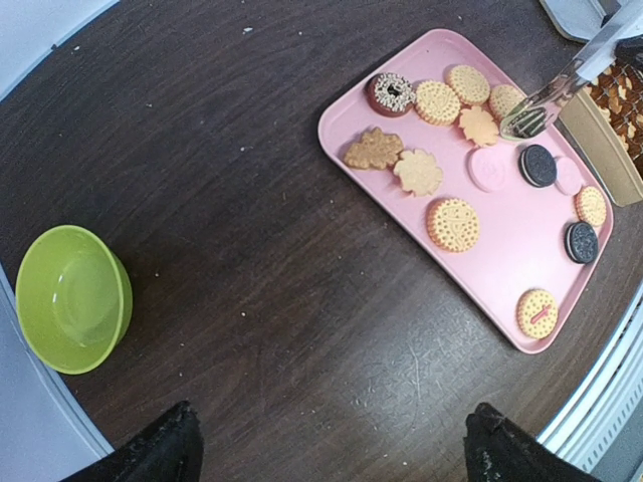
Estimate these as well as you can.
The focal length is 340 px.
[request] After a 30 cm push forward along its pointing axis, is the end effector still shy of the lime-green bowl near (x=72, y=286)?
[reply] no
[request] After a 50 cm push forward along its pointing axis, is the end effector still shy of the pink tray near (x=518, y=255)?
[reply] no
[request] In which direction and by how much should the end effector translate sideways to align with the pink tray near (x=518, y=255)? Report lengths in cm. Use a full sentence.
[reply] The left-right offset of the pink tray near (x=518, y=255) with respect to the end effector is 17.9 cm right.
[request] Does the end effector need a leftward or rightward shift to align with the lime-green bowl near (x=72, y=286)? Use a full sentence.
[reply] To line up with the lime-green bowl near (x=72, y=286), the gripper must shift left.
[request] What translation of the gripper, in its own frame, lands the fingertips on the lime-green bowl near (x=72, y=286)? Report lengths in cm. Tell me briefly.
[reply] Go 22.8 cm left, 3.9 cm down and 13.8 cm forward.
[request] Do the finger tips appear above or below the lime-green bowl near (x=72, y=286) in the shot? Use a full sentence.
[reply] In the shot, the finger tips are below the lime-green bowl near (x=72, y=286).
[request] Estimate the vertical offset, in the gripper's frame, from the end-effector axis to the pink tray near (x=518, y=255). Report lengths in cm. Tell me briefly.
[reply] Shift 3.8 cm down.
